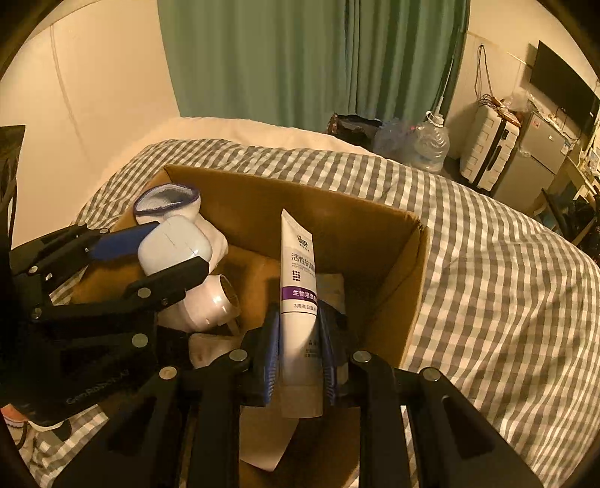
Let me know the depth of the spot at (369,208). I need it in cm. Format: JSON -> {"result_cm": 13.6}
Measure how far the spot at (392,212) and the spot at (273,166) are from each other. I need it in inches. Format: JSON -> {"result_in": 8.2}
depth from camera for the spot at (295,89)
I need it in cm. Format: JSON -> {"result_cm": 115.5}
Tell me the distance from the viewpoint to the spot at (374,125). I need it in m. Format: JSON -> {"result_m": 1.721}
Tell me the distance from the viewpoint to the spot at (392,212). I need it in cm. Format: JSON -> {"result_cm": 13.1}
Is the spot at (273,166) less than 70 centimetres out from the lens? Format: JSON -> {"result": true}
